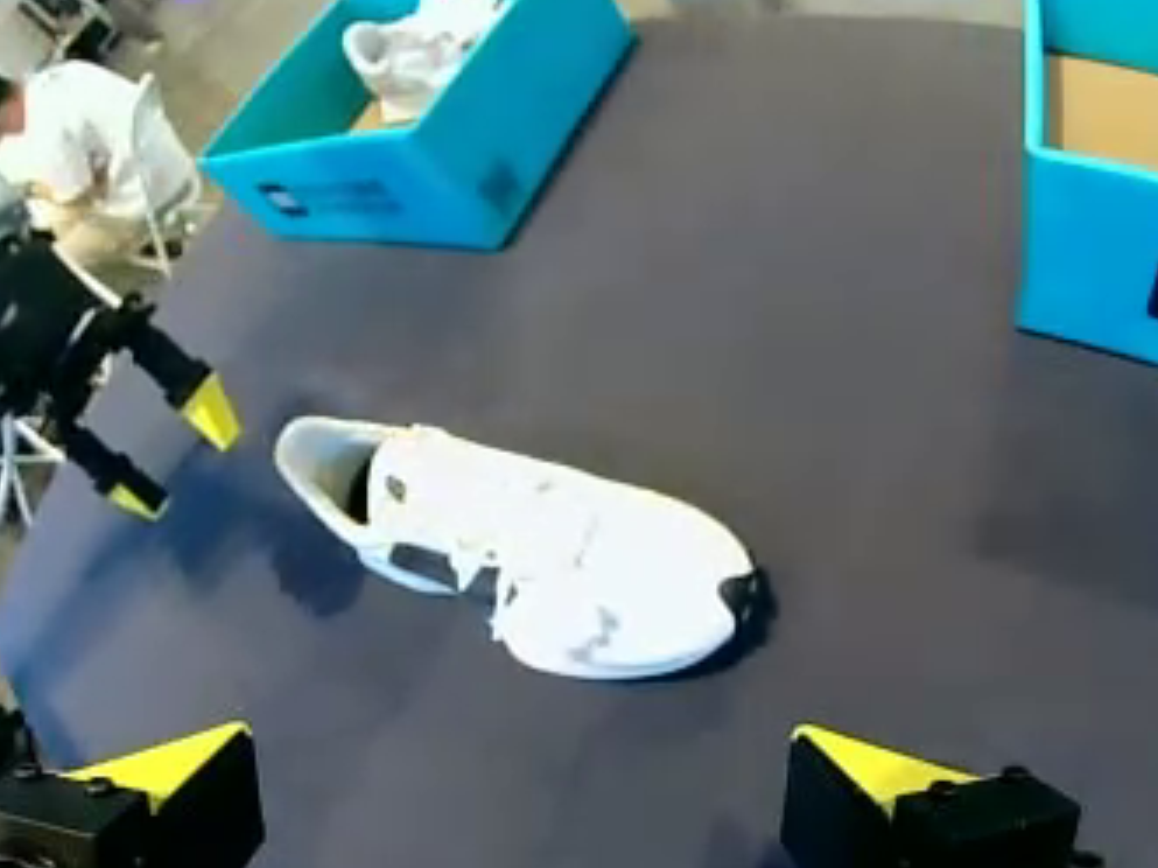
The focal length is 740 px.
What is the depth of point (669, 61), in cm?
61.8
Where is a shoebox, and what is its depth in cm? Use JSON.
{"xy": [309, 162], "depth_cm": 59.8}
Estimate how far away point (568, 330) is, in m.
0.528
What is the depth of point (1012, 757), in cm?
28.0
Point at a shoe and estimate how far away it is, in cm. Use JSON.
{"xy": [603, 575], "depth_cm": 36.1}
